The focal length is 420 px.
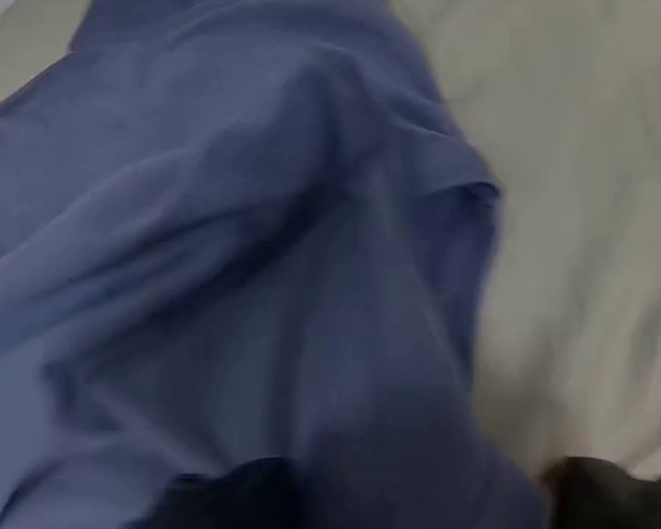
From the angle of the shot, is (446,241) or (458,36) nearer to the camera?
(446,241)

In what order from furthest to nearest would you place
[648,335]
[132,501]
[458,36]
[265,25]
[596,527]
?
[265,25] → [458,36] → [132,501] → [648,335] → [596,527]

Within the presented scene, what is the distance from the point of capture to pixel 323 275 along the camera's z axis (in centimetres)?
13.6

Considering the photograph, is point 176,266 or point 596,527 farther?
point 176,266

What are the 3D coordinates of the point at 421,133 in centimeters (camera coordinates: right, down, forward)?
(2.9, -4.5, 13.7)

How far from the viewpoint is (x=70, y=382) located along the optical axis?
14.4cm

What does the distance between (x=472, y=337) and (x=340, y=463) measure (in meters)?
0.050

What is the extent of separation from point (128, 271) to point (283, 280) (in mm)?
63

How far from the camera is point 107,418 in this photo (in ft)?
0.443

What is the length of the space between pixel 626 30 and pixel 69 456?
0.921ft

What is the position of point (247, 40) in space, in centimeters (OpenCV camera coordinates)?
(-4.8, -11.6, 20.2)

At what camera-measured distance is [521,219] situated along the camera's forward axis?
11.0cm

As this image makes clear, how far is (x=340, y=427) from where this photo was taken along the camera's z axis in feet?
0.361

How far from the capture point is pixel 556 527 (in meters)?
0.085

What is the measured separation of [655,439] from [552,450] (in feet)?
0.094

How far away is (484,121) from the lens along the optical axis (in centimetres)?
12.6

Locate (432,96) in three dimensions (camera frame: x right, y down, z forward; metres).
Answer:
(0.035, -0.061, 0.142)

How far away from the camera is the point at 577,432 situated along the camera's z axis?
0.085 m

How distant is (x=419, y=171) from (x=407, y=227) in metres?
0.020

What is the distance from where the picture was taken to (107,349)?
0.480ft

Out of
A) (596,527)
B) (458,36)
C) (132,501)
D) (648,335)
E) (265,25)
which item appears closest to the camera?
(596,527)
